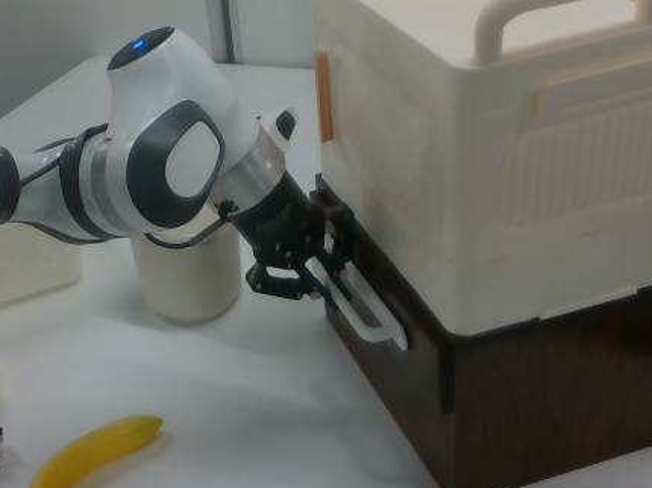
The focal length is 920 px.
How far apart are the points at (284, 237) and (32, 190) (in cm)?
24.4
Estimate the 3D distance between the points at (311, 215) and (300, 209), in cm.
3.1
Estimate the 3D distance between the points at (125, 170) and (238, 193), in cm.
14.0
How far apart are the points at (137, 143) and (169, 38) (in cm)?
10.1
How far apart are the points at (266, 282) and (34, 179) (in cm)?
26.5
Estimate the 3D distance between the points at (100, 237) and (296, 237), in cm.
20.8
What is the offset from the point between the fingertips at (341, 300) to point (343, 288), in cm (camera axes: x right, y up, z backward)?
-0.2, 1.3, 2.1
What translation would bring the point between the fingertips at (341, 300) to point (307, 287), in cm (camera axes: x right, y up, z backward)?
-4.1, 1.5, 2.9
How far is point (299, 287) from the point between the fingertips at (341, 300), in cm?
6.0
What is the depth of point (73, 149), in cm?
80.7
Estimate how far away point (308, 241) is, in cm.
91.6
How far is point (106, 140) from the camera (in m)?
0.774
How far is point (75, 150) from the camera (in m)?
0.803
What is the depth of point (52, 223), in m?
0.824
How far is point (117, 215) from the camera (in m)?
0.772
